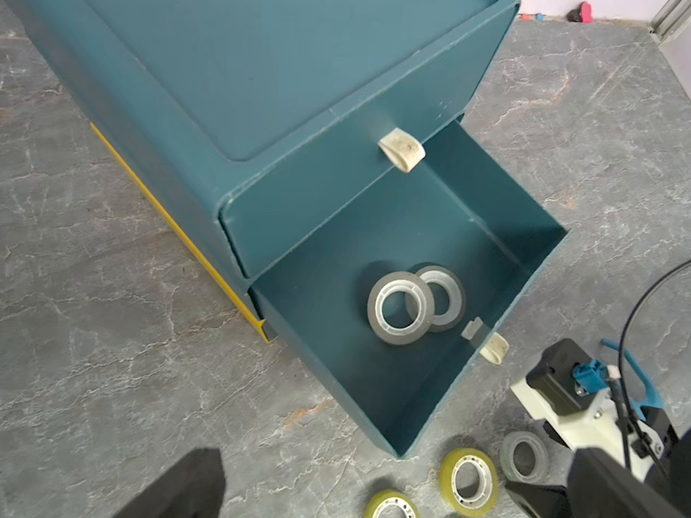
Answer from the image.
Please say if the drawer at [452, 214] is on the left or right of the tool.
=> That's right.
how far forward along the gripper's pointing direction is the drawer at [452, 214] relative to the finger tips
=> Around 24.0 centimetres forward.
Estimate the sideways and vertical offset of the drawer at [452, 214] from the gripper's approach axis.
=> Shift 5.5 centimetres right and 2.5 centimetres down.
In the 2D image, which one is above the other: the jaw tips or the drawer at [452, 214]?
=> In the 2D image, the drawer at [452, 214] is above the jaw tips.
